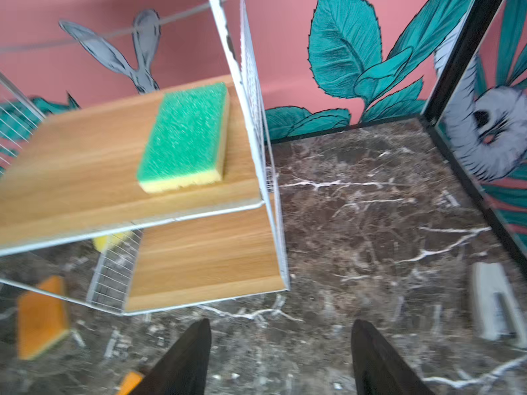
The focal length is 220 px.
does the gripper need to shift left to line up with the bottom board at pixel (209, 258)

yes

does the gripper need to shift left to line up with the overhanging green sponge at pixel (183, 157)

yes

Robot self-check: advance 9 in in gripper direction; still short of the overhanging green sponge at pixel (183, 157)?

no

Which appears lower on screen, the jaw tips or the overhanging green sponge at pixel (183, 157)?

the jaw tips

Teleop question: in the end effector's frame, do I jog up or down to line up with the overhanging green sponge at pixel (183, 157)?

up

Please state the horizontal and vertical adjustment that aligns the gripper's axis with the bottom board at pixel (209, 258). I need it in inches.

left: 5.2 in / down: 7.4 in

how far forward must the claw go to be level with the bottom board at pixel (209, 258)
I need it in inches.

10.7 in

